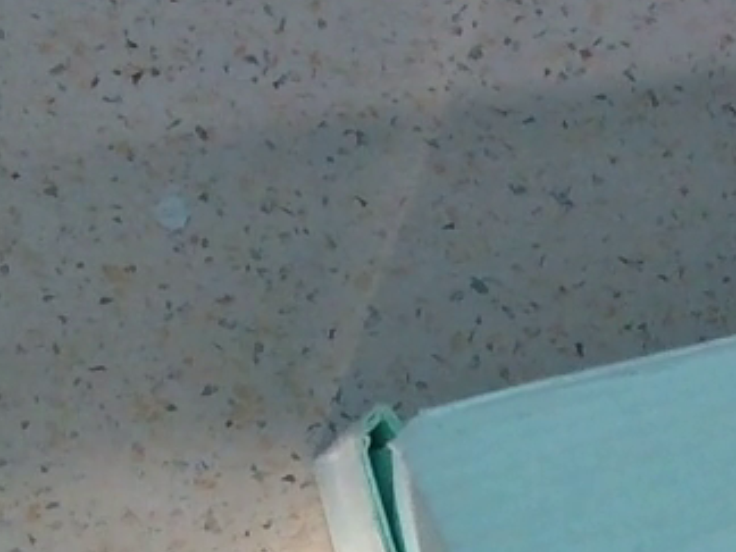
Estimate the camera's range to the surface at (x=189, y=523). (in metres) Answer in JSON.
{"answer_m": 0.195}
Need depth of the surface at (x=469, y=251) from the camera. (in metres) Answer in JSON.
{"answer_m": 0.214}
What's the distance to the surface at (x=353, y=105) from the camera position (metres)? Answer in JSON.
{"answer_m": 0.217}
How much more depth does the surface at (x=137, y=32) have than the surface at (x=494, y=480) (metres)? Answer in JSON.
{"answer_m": 0.116}
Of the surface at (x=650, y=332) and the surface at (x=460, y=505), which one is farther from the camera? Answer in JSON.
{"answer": "surface at (x=650, y=332)"}
